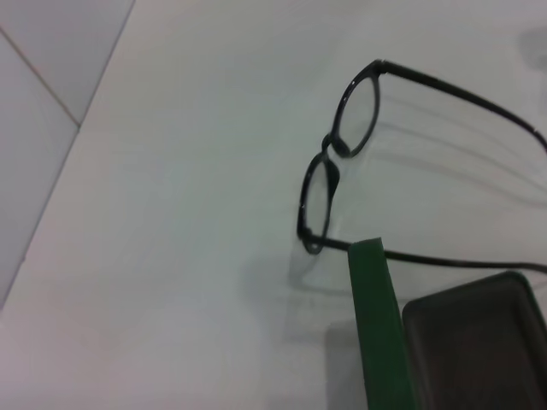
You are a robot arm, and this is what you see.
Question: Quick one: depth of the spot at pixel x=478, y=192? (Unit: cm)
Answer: 32.5

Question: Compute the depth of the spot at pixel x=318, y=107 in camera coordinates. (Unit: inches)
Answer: 16.1

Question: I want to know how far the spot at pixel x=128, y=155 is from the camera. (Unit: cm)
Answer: 43.7

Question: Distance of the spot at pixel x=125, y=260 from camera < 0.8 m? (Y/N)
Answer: Y

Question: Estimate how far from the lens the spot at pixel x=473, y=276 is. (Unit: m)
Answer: 0.293

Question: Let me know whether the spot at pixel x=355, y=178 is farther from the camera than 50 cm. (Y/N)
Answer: N

